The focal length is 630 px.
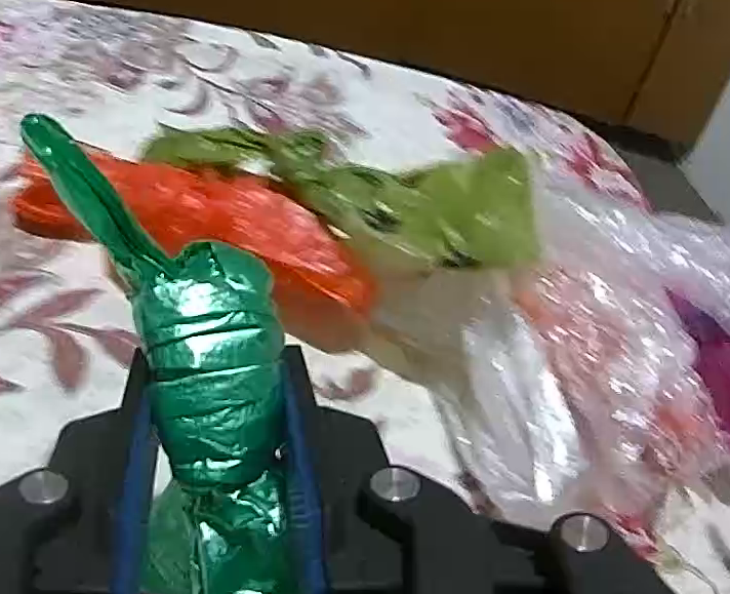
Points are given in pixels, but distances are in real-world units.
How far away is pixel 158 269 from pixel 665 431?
192 mm

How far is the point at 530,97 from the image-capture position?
1.818 metres

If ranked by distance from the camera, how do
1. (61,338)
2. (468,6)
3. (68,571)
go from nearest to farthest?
(68,571) < (61,338) < (468,6)

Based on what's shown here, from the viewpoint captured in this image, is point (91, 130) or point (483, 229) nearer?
point (483, 229)

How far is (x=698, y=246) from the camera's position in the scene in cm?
24.8

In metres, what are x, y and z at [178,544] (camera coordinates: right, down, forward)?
(-0.033, 0.048, 0.110)

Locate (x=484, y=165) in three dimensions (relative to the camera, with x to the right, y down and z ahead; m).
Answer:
(0.045, -0.047, 0.228)

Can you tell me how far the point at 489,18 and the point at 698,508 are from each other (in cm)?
162.7

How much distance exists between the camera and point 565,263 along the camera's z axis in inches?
9.87

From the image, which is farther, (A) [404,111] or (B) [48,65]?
(A) [404,111]

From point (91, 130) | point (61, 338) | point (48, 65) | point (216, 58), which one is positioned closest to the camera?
point (61, 338)

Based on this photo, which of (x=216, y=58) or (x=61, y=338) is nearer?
(x=61, y=338)

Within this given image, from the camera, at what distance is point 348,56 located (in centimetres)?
44.8

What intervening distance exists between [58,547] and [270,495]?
1.66 inches

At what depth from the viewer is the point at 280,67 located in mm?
407

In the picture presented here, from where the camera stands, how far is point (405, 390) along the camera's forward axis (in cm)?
24.7

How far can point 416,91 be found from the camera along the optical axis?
1.460ft

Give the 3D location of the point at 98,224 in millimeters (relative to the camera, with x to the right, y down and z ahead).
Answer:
(-49, -13, 108)

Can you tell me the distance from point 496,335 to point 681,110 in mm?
2070

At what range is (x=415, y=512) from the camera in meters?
0.078

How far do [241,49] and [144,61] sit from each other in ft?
0.248

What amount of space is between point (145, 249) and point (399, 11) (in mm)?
1649

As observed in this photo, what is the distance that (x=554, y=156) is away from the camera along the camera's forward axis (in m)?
0.454
